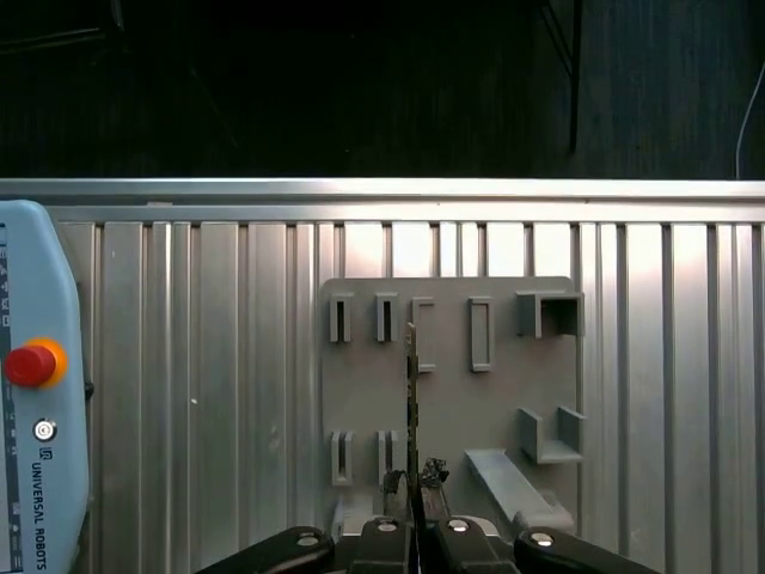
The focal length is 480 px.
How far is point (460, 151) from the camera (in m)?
1.211
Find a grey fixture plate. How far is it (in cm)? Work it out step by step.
Location: (448, 396)
Opposite edges: (323, 400), (576, 400)
Size in pixels = 576 - 323 = 253 px
Physical size ~ 20.6 cm
Depth = focal length * physical size / size in pixels = 480 * 20.6 / 253 = 39.1 cm
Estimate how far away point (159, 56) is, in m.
1.206
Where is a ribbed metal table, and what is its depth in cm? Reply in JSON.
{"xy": [215, 360], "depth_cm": 38.6}
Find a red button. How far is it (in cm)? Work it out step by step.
Location: (29, 365)
Opposite edges: (29, 346), (29, 386)
Size in pixels = 386 - 346 = 40 px
Physical size ~ 2.9 cm
Depth = focal length * physical size / size in pixels = 480 * 2.9 / 40 = 34.8 cm
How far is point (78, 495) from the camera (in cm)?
34.8
